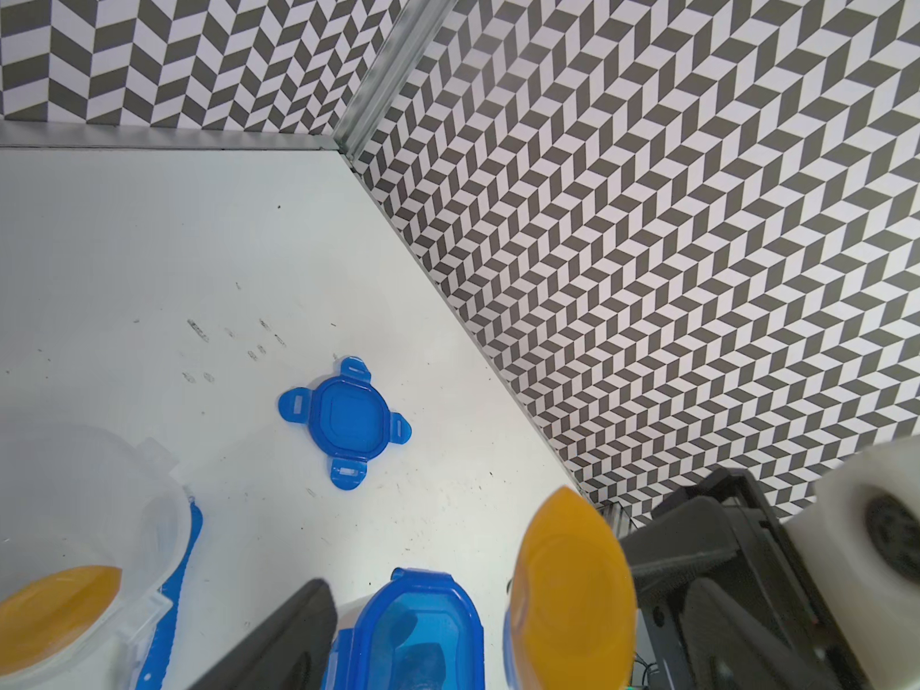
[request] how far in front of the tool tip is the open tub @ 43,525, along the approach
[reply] about 100 millimetres
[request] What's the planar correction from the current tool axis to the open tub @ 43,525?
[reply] left by 260 millimetres, down by 87 millimetres
